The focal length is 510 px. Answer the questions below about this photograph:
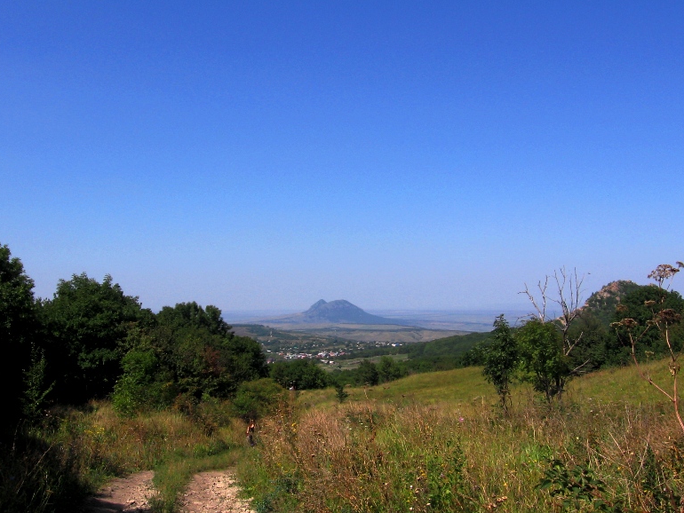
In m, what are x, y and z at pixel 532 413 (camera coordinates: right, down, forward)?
(2.93, 2.42, 7.95)

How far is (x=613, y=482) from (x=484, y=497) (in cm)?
104

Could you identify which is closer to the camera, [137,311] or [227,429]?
[227,429]

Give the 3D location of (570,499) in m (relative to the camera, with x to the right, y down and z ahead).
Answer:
(1.66, 1.77, 3.75)

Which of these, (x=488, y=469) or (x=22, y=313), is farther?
(x=22, y=313)

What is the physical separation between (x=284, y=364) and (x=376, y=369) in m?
13.7

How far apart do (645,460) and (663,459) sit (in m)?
0.16

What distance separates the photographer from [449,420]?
25.8 feet

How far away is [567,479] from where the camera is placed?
356cm

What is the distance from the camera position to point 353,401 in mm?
11054

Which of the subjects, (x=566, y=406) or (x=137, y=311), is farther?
(x=137, y=311)

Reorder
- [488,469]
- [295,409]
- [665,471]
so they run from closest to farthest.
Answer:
[665,471] < [488,469] < [295,409]

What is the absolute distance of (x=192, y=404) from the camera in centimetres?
2196

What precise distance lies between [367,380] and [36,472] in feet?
199

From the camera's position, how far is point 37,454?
23.8ft

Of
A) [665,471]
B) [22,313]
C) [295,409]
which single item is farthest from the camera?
[22,313]

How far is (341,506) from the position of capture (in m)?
5.58

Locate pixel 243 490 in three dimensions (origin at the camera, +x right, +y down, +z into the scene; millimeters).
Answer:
(-1709, 4077, 8843)

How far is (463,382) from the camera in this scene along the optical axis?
4662 cm

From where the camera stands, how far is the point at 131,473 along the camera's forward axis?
34.5ft

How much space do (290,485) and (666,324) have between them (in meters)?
5.68

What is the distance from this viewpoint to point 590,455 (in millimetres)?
4815

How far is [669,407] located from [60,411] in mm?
17482
